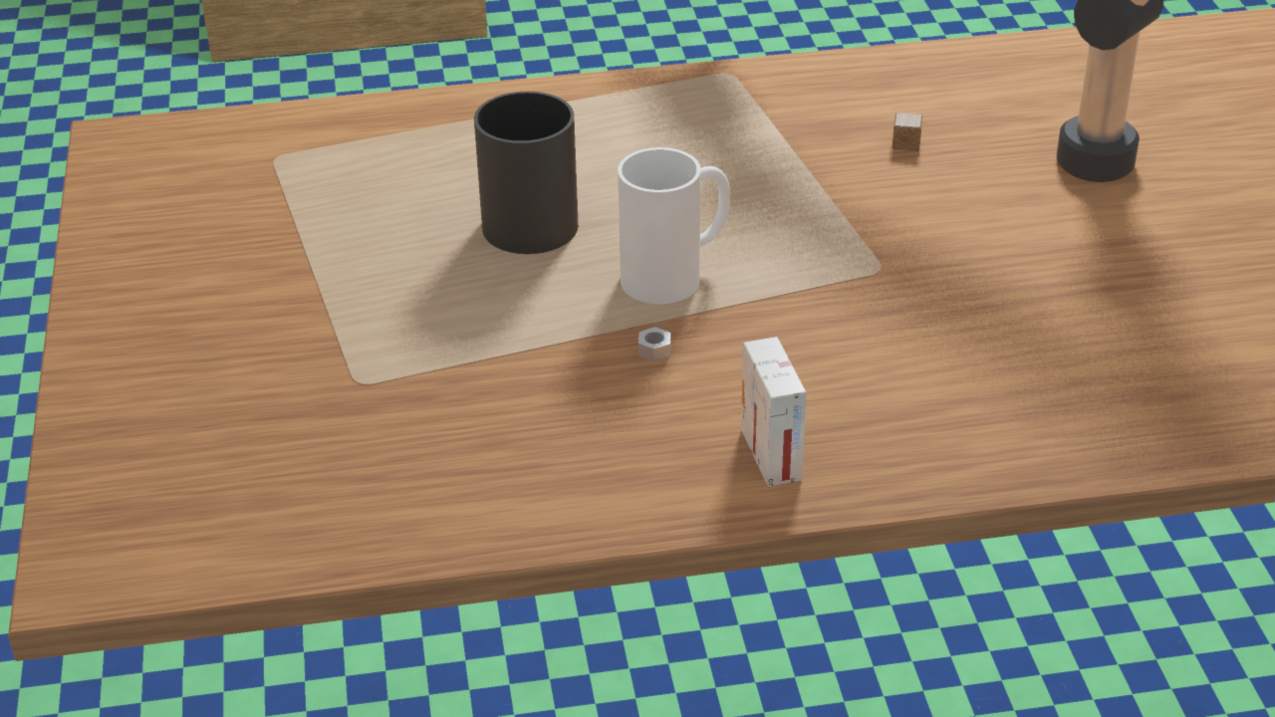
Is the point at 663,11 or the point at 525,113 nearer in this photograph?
the point at 525,113

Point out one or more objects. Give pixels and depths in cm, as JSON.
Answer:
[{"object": "nut", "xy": [654, 344], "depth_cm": 158.5}]

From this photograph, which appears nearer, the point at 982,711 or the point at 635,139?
the point at 635,139

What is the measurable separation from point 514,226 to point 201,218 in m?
0.295

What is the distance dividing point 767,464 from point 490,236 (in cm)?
39.3

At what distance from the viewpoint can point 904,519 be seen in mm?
1436

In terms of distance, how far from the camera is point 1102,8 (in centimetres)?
169.3

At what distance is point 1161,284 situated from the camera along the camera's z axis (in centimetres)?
166.4

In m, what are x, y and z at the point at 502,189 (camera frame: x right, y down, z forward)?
(-0.116, -0.145, 1.674)

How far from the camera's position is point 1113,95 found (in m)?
1.747

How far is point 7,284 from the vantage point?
329.8 cm

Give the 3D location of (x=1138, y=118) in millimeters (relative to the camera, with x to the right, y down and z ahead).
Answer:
(481, -231, 1879)

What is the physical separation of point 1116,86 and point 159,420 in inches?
34.57

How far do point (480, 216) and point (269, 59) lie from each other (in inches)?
89.28

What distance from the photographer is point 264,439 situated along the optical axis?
1518 millimetres

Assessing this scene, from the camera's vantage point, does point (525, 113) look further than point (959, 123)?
No

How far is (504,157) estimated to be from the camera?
1.652 metres

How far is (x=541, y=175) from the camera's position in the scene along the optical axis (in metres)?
1.663
